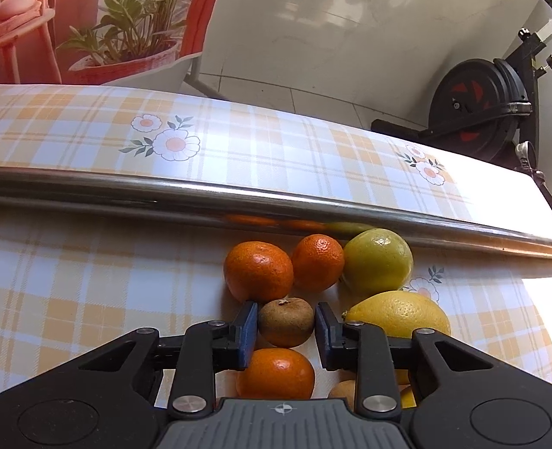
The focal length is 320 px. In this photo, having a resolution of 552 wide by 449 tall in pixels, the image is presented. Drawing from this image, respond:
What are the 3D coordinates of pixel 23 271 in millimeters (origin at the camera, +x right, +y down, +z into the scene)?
(-154, 27, 150)

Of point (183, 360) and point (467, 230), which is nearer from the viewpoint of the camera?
point (183, 360)

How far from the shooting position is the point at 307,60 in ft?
3.896

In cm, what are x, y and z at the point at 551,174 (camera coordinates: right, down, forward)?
(103.3, -19.7, 87.2)

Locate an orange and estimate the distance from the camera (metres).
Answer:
(277,373), 0.135 metres

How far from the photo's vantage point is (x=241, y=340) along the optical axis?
0.105m

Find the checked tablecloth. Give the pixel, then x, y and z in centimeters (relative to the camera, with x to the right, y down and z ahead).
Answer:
(74,276), at (-11.8, 3.0, 16.1)

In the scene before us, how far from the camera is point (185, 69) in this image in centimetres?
95.4

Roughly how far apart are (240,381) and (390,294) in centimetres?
9.0

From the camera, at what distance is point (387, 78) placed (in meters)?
1.260

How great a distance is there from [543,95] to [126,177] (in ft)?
4.674

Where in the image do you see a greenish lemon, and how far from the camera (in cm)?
(377, 261), 18.4 cm

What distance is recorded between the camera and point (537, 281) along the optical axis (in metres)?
0.280

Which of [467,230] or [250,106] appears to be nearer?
[467,230]

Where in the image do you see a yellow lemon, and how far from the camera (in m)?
(398,314), 0.152 m

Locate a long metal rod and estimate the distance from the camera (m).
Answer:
(247,199), 0.197 m

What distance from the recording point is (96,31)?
58.8cm

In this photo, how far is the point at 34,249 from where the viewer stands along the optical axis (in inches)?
6.33

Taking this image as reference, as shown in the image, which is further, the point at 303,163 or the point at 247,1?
the point at 247,1

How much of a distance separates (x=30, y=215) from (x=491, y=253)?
1.287ft

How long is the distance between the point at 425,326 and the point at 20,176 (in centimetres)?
25.4

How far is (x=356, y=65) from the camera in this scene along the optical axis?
1.214m

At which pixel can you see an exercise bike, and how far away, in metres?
(480,112), 0.925 metres
